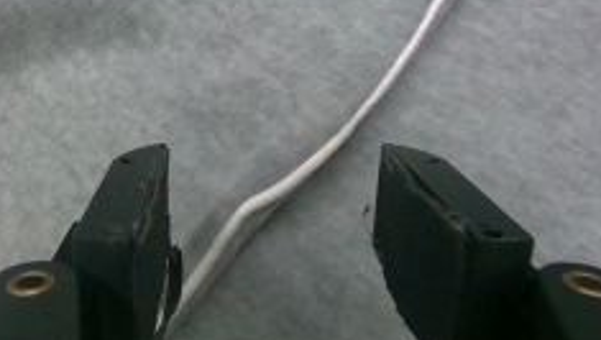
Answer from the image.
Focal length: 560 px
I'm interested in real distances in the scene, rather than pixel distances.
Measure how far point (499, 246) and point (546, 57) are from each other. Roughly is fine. 9 cm
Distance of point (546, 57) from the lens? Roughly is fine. 15 cm
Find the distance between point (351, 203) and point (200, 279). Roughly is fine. 4 cm
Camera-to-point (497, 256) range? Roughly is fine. 7 cm
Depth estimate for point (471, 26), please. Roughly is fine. 15 cm
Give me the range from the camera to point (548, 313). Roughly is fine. 7 cm
